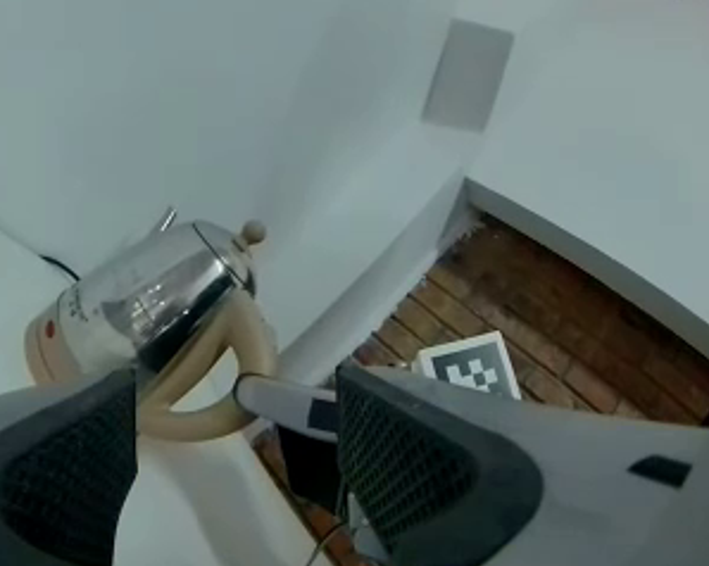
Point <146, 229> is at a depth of 442 mm.
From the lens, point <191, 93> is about 368 mm away.
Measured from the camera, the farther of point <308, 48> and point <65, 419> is point <308, 48>.
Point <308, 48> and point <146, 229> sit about 362 mm from each other.
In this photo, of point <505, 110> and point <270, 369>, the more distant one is point <505, 110>.
